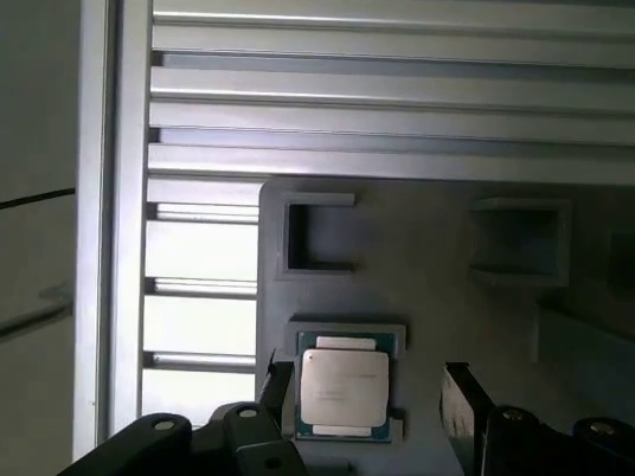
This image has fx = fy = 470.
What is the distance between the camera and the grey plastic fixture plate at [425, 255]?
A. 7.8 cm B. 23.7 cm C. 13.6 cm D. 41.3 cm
B
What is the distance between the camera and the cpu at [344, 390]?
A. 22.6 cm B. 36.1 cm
A
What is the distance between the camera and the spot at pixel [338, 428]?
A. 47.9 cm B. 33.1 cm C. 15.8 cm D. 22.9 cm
D
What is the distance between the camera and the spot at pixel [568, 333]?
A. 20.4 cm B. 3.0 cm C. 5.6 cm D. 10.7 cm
A
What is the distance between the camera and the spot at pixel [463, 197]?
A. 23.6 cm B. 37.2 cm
A
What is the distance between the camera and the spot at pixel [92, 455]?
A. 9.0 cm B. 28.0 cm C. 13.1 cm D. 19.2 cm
A
